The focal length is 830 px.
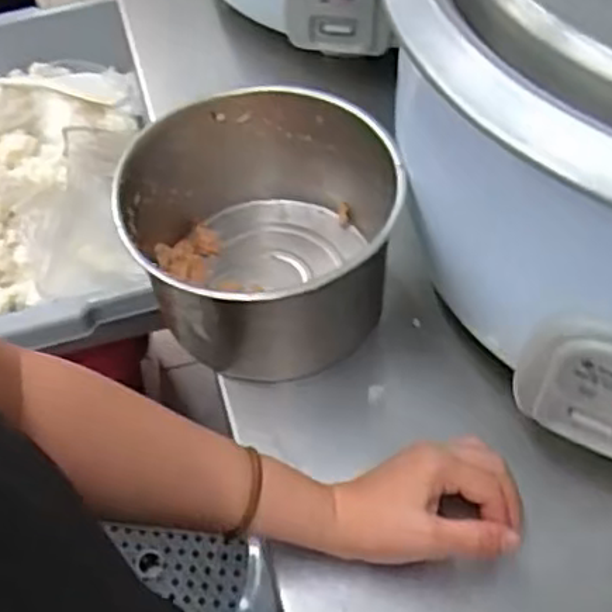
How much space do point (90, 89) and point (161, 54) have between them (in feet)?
1.025

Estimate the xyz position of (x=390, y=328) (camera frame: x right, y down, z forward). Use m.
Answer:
(0.064, 0.016, 0.653)

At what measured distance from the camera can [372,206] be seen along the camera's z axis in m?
0.664

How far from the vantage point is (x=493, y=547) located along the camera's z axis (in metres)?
0.497

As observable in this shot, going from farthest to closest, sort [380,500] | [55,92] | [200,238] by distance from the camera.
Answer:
[55,92], [200,238], [380,500]

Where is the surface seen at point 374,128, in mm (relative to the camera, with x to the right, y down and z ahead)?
(49, -127, 591)

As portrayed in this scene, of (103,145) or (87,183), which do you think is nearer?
(87,183)

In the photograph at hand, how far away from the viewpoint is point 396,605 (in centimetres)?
53.0

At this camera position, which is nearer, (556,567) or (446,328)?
(556,567)

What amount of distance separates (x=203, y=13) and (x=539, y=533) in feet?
3.099

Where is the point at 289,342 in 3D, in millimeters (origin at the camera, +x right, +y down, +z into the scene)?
(-12, 24, 569)

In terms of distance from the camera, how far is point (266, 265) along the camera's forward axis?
684 millimetres

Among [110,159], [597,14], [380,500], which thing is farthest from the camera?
[110,159]

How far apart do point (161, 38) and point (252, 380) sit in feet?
2.886

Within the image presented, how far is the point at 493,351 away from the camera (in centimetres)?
58.5

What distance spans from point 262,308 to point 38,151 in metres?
0.616

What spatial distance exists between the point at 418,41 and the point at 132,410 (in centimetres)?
25.7

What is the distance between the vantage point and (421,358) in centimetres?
63.0

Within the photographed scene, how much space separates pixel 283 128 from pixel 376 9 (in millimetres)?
170

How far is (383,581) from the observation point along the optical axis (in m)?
0.538

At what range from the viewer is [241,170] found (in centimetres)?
66.6

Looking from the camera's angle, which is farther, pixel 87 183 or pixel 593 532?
pixel 87 183

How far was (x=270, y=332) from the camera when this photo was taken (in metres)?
0.550
